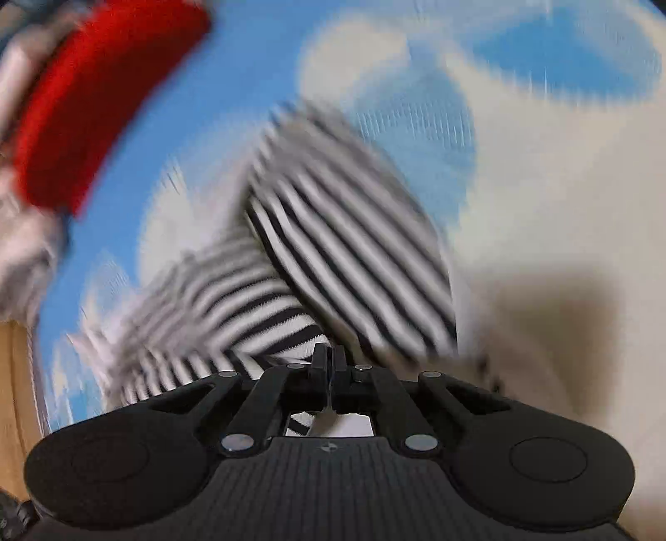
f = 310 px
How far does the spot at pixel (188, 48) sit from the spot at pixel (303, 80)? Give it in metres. Looks like 0.334 m.
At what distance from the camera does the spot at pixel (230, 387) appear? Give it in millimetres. 82 mm or so.
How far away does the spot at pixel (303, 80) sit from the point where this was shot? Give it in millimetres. Maybe 310 mm.
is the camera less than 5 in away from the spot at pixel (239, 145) nope
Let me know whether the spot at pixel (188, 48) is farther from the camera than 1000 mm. nope
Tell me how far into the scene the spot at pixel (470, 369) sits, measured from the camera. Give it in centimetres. Approximately 18.4 cm.
